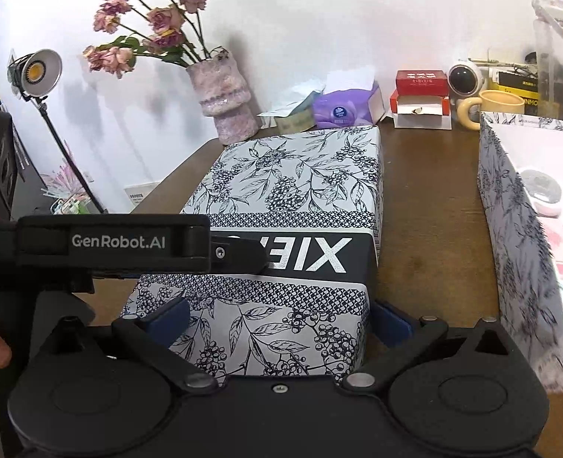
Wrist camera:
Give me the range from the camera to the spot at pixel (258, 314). 123 millimeters
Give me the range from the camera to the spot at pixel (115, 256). 71 millimeters
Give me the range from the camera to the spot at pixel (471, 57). 366 millimeters
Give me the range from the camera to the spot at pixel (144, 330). 84 millimeters
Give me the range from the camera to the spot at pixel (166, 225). 80 millimeters
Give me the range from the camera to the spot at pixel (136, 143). 913 millimeters
